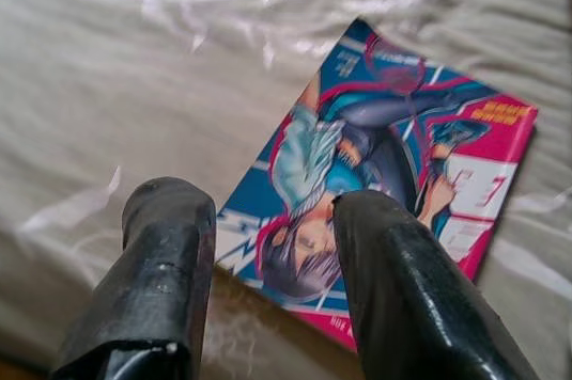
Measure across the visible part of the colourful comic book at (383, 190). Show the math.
Physical size: about 15.0 cm
Opposite edges: (280, 125), (483, 254)
Size in pixels = sqrt((483 - 280)^2 + (254 - 125)^2) = 241 px
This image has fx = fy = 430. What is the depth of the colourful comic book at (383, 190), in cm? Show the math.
Depth = focal length * physical size / size in pixels = 430 * 15.0 / 241 = 26.8 cm
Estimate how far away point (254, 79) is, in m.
0.33
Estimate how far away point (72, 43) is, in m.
0.34
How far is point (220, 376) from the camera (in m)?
0.25
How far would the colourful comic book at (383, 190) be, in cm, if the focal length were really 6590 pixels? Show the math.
Depth = focal length * physical size / size in pixels = 6590 * 15.0 / 241 = 410.2 cm
